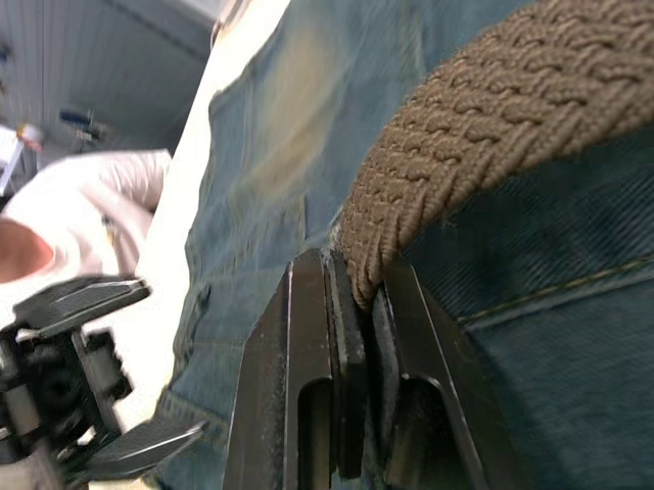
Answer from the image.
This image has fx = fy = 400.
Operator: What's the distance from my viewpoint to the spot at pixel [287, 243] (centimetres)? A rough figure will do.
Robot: About 22 cm.
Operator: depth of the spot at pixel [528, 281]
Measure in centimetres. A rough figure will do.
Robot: Its depth is about 8 cm.
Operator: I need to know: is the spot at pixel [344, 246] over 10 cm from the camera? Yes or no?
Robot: no
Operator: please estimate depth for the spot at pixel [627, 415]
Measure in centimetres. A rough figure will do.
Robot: Approximately 7 cm.
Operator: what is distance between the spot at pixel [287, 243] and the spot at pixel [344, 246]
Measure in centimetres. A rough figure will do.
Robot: Around 14 cm, point to point.
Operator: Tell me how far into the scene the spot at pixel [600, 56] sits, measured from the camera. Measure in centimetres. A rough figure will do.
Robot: I'd say 6 cm.
